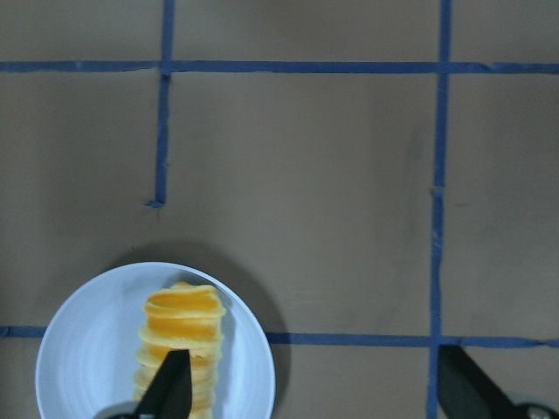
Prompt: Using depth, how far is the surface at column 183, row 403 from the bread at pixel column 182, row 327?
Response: around 19.6 centimetres

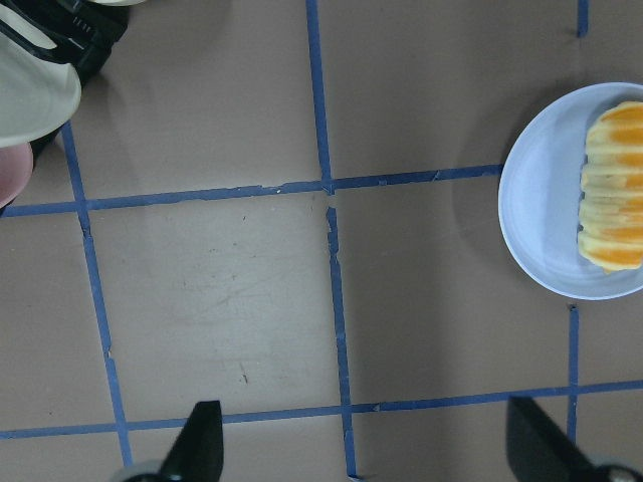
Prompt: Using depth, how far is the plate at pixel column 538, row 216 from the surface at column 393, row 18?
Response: around 23.3 centimetres

